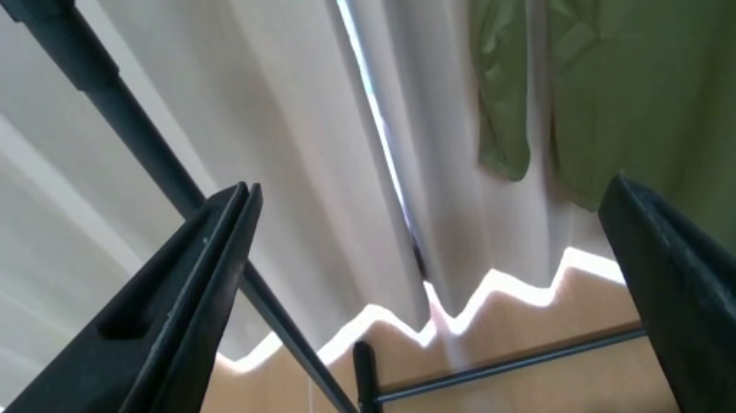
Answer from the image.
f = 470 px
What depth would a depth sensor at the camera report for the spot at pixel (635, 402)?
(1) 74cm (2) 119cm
1
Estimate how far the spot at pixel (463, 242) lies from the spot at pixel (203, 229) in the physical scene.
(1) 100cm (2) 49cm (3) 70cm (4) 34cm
3
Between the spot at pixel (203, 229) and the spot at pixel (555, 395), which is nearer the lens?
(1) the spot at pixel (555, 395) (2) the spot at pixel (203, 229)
2
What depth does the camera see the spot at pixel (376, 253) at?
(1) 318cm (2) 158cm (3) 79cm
3
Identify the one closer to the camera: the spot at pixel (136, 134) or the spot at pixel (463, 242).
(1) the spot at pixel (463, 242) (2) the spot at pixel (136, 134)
2
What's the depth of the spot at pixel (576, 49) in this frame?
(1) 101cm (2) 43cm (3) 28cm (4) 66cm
2
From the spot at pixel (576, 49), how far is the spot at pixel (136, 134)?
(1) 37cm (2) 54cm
1
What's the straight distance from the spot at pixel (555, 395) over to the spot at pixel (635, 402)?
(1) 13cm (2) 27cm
1
